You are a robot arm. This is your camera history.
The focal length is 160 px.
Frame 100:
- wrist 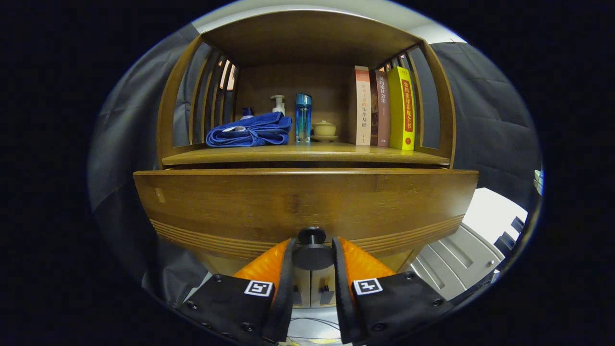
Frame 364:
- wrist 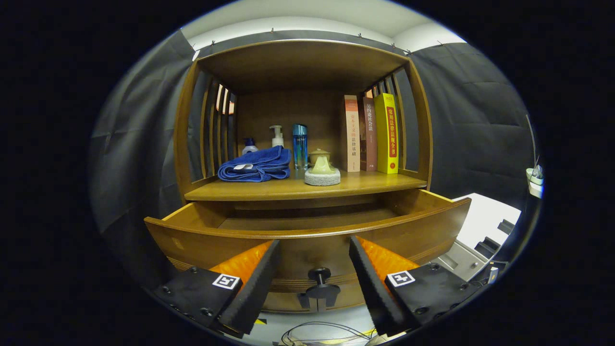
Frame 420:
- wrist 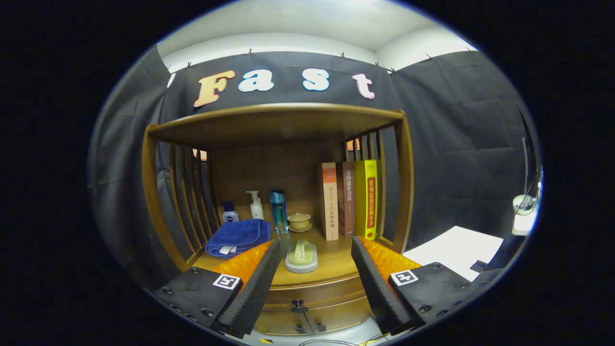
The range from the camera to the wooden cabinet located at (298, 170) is 0.591m.
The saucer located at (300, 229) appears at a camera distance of 0.527m.
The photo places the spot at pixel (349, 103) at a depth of 0.969m.
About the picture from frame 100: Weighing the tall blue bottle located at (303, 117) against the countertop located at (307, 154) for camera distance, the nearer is the countertop.
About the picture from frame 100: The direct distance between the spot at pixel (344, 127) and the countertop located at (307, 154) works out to 0.392m.
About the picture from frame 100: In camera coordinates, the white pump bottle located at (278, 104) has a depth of 0.455m.
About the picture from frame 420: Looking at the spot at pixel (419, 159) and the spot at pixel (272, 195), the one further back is the spot at pixel (419, 159).
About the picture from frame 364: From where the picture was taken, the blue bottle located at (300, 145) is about 0.542m away.
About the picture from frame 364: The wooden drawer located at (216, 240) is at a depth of 0.134m.
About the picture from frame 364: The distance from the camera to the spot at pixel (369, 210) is 0.443m.
